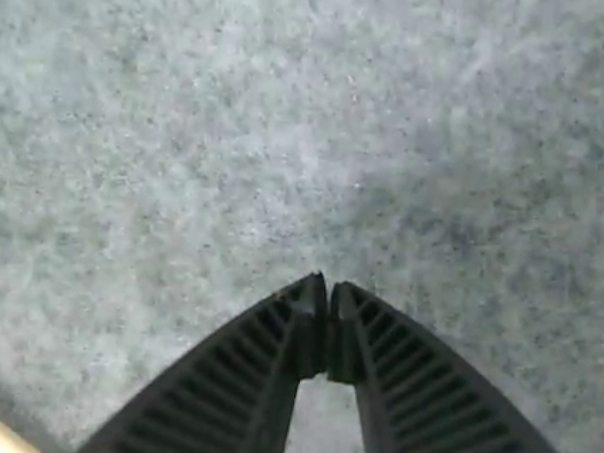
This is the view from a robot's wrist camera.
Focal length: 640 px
What's the depth of the point at (324, 445) in this frame? Roughly is fine. Tell me briefly.
Answer: I'd say 14 centimetres.
What's the depth to the point at (76, 137)? Roughly is fine. Tell me briefly.
Answer: Roughly 16 centimetres.
Find the depth of the point at (138, 142). Roughly is fine. Tell me briefly.
Answer: About 16 centimetres from the camera.
Give me the range from the camera to the point at (577, 267). Roughly is fine. Tell me briefly.
Answer: It's roughly 13 centimetres from the lens.
